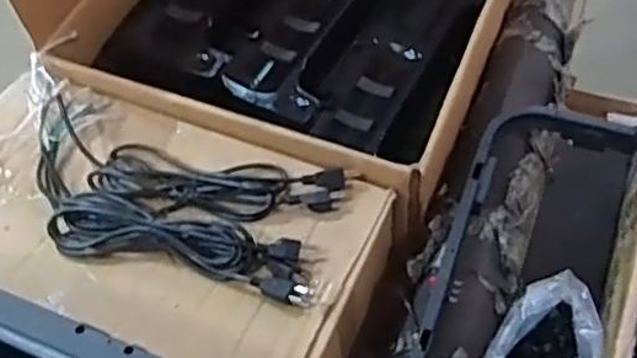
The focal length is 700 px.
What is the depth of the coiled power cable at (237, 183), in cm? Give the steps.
Opposite edges: (95, 170), (341, 201)
True size ≈ 29.7 cm
Size in pixels = √((341 − 95)² + (201 − 170)²) = 248 px
Distance = focal length × true size ÷ size in pixels = 700 × 29.7 ÷ 248 = 83.8 cm
